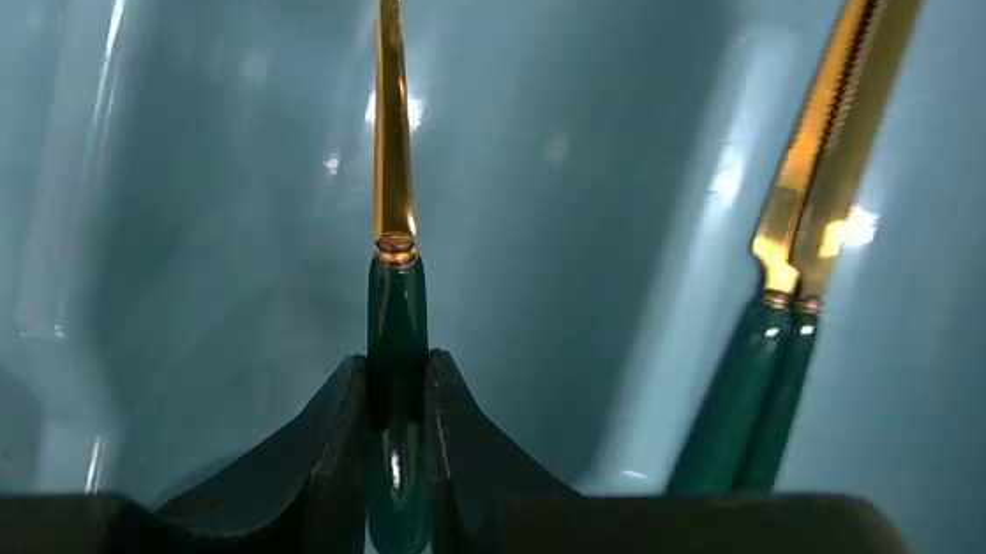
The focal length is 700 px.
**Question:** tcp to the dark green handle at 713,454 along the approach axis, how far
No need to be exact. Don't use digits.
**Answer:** Eleven millimetres

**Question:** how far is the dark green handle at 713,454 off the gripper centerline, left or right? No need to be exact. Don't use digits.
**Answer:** Ninety-one millimetres right

